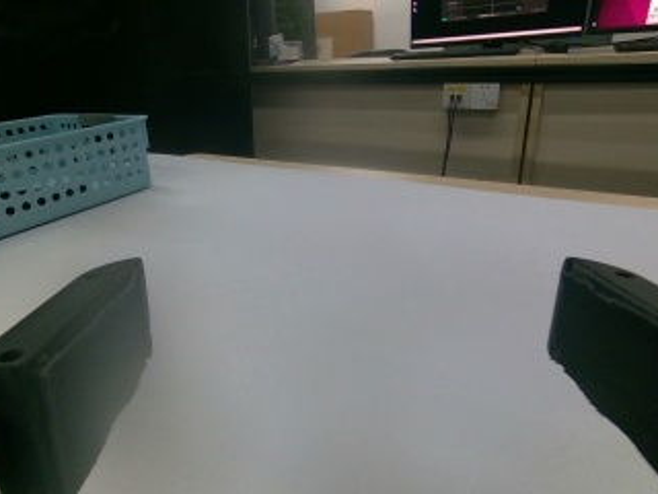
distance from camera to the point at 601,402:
8 cm
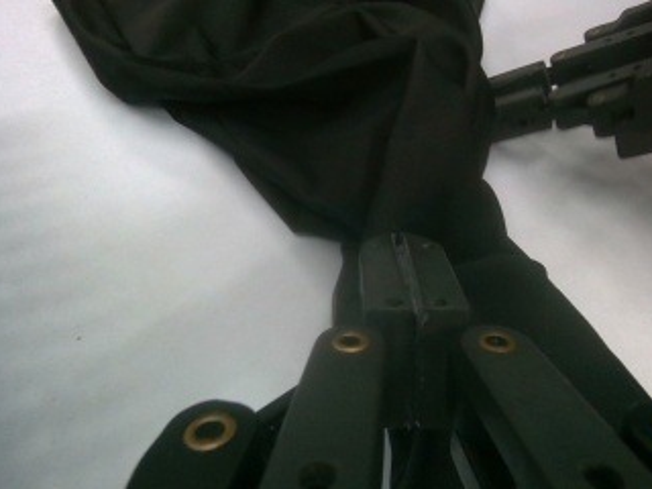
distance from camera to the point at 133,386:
15 cm
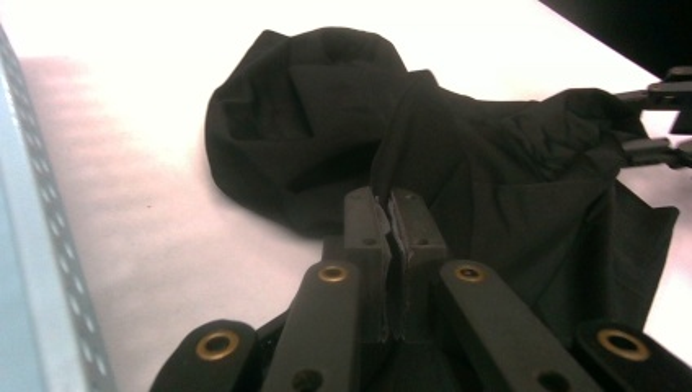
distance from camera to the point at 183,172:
19 cm
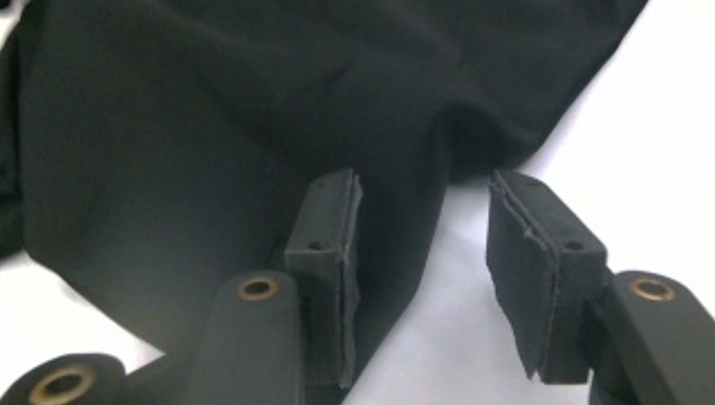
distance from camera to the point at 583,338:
7 cm
